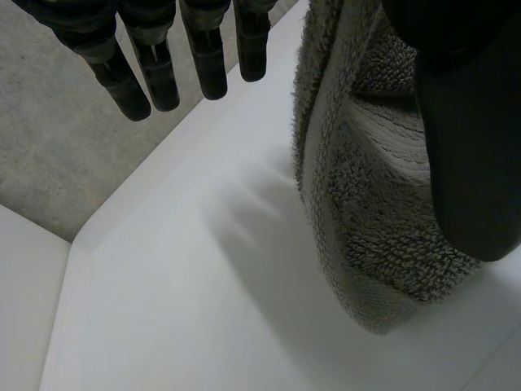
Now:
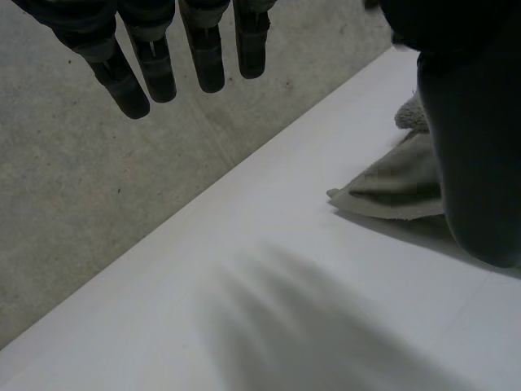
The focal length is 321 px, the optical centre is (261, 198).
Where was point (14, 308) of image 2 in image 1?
[87, 182]
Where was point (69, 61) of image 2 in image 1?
out of view
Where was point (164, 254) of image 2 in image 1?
[233, 105]
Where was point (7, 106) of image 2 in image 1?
out of view
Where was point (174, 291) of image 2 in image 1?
[264, 125]
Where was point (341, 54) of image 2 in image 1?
out of view
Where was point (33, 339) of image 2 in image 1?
[114, 206]
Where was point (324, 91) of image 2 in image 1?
out of view
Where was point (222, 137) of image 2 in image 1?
out of view
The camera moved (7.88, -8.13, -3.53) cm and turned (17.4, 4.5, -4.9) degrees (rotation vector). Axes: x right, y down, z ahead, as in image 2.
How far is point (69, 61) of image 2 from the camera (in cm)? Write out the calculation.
In image 1: out of view, so can't triangulate
Depth by eye ~ 52.7 cm
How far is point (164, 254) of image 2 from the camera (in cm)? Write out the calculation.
In image 1: (233, 105)
Lens distortion: small
Corrected for the turn = (233, 105) rotated by (-17.4, -4.5, 4.9) degrees = (213, 201)
Disparity in y = 201 - 254 = -53 px
Pixels from centre = 201 - 198 = 3 px
Depth = (focal length * move down - pixels from centre * move ahead) / disparity = (321 * (-8.13) - 3 * (-3.53)) / (-53) = (-2609.73 - (-10.59)) / (-53) = -2599.14 / (-53) = 49.0 cm
